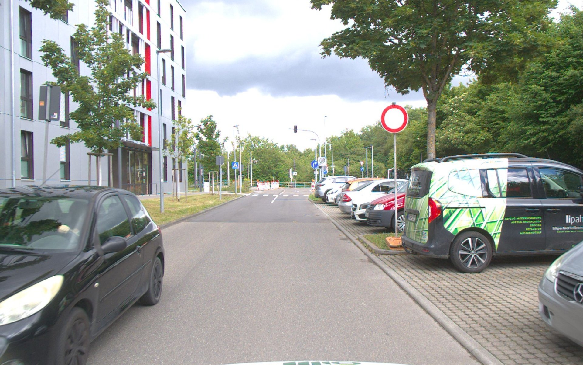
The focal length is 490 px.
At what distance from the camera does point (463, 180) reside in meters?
8.02

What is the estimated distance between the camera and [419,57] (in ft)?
36.3

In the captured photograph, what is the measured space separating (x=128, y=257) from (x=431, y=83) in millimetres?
8820

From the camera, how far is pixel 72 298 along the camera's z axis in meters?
3.73

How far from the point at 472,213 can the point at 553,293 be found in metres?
3.70

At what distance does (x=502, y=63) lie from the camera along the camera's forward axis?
404 inches

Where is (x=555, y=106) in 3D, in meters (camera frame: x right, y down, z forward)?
(10.33, -2.77, 19.57)

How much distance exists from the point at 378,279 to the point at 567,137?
14703 mm

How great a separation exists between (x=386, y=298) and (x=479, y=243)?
2.25m

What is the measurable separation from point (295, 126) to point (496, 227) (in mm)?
35943

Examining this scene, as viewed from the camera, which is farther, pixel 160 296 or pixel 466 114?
pixel 466 114

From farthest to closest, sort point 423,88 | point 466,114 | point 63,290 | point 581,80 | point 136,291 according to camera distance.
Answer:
point 466,114 → point 581,80 → point 423,88 → point 136,291 → point 63,290

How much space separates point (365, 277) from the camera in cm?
808

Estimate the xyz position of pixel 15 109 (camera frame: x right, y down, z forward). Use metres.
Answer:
(-12.99, -3.10, 22.72)

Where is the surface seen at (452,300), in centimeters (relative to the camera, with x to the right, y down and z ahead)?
(202, 148, 631)

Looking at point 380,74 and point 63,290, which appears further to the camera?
point 380,74

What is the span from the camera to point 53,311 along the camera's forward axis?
3.68 metres

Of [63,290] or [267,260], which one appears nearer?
[63,290]

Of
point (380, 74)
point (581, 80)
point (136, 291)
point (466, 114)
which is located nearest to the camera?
point (136, 291)

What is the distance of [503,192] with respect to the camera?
364 inches

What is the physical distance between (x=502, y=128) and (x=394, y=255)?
18898 millimetres

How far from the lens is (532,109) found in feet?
63.9

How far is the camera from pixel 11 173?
22290mm
